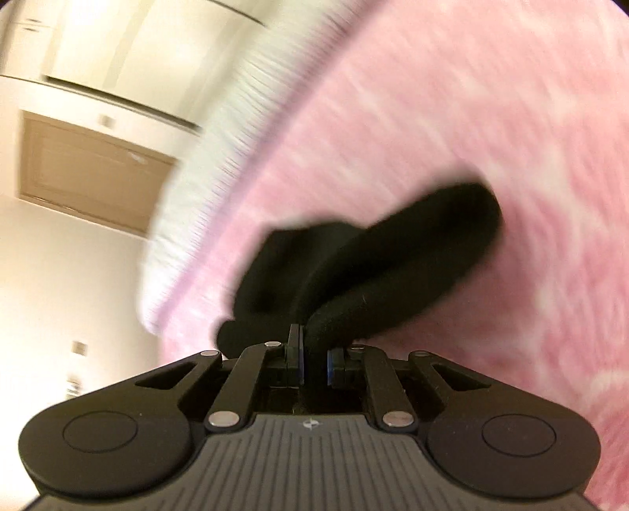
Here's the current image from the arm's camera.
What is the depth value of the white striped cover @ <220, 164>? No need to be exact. around 77 centimetres
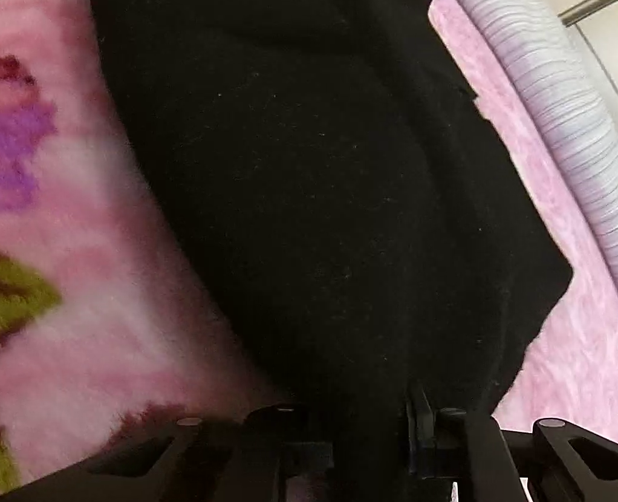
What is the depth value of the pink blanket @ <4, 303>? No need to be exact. around 9 centimetres
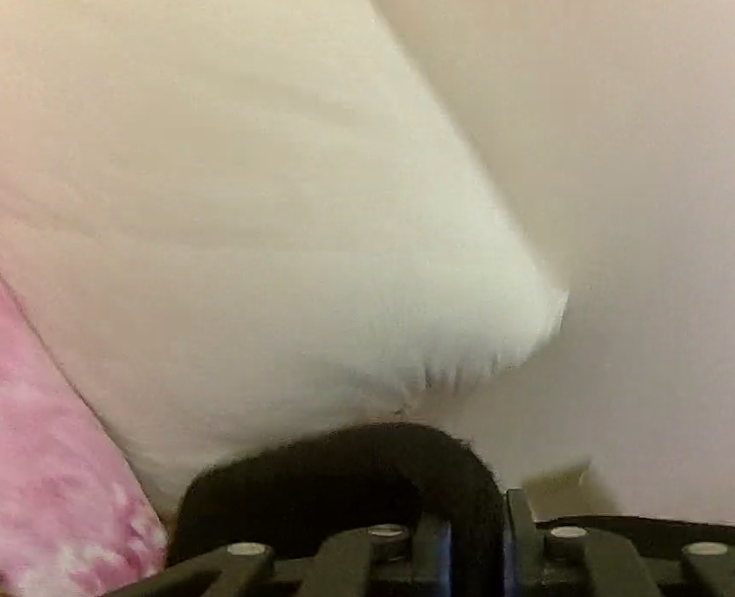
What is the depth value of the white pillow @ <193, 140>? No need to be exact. around 36 centimetres
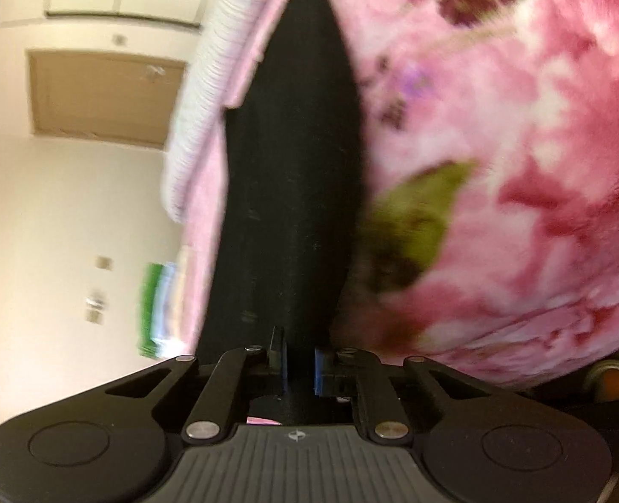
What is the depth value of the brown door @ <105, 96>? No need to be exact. around 192 centimetres
